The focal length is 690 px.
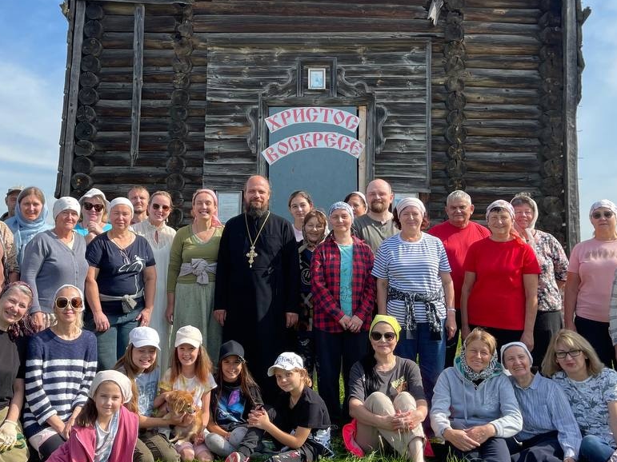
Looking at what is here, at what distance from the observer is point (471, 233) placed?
20.0 feet

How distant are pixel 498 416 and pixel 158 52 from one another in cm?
726

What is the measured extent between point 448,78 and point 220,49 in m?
3.40

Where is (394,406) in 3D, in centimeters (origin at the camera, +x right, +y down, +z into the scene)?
(59, 122, 502)

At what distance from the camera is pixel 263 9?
10089 mm

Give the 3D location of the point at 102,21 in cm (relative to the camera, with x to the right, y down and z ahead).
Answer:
(-305, -312, 988)

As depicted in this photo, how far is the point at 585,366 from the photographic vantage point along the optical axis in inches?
199

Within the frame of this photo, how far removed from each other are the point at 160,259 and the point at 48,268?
1.16m

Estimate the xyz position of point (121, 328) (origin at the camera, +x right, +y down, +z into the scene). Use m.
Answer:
(-1.51, 0.79, 5.56)

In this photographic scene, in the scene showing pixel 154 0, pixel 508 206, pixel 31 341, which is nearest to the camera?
pixel 31 341

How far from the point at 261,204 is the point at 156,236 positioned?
3.68ft

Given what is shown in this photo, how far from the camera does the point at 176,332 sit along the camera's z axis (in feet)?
17.9

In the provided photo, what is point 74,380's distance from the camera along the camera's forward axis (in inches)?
186

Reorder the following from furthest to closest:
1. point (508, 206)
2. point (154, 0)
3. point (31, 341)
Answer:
point (154, 0) → point (508, 206) → point (31, 341)

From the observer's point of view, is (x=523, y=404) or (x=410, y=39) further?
(x=410, y=39)

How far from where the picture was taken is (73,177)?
9.70 meters

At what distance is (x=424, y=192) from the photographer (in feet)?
33.4

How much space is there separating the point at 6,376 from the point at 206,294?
1747 millimetres

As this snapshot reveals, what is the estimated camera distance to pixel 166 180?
389 inches

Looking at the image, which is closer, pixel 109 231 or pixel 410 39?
pixel 109 231

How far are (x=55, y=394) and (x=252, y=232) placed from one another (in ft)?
6.36

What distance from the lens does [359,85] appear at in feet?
33.1
